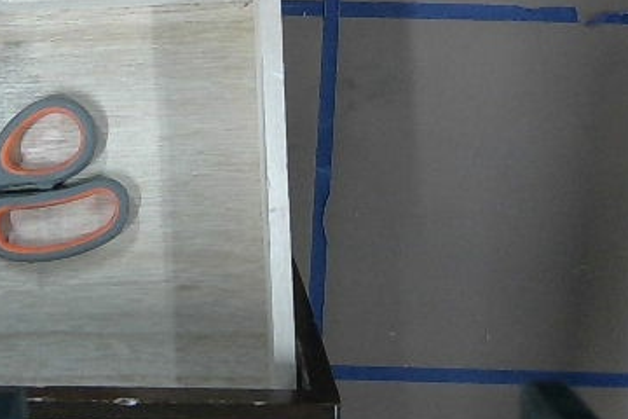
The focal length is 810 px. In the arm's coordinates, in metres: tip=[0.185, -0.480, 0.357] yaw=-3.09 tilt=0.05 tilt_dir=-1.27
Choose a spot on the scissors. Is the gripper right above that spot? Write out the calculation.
Scissors: at (4, 196)
Spot straight below the gripper: (240, 191)
Gap right in the image ≈ -0.115 m
Gap up in the image ≈ 0.001 m
Image right, in the arm's axes = (cos(yaw), sin(yaw)) = (cos(-3.09), sin(-3.09)) = (-0.999, -0.052)
Image up, in the arm's axes = (-sin(yaw), cos(yaw)) = (0.052, -0.999)
Move = gap right × image right + gap up × image up = -0.115 × (-0.999, -0.052) + 0.001 × (0.052, -0.999) = (0.115, 0.005) m
Target = tip + move = (0.185, -0.480) + (0.115, 0.005) = (0.300, -0.475) m
Length of the move = √(0.115² + 0.005²) = 0.115 m
Lined up (within 0.02 m)? 0.115 ≥ 0.02, so no
